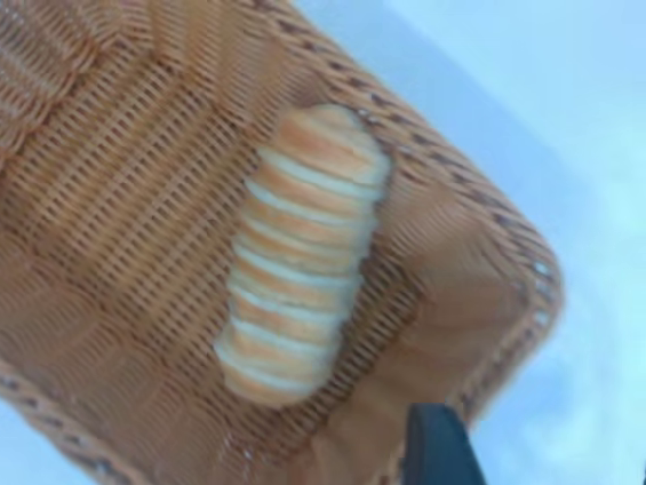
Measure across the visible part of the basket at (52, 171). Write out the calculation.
Real size ≈ 20.7 cm
Edges: (20, 412), (341, 49)
Size in the image = √((341 − 20)² + (412 − 49)²) = 485 px
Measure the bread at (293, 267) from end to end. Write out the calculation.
Real size ≈ 14.6 cm
Edges: (256, 403), (338, 105)
Size in the image = √((338 − 256)² + (403 − 105)²) = 309 px
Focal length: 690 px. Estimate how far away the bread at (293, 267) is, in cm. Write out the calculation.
Distance from the camera = focal length × real size / size in the image = 690 × 14.6 / 309 = 32.6 cm
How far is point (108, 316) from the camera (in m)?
0.375
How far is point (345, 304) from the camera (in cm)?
32.7
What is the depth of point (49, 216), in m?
0.380
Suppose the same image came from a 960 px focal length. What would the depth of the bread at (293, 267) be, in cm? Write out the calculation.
Distance from the camera = focal length × real size / size in the image = 960 × 14.6 / 309 = 45.4 cm
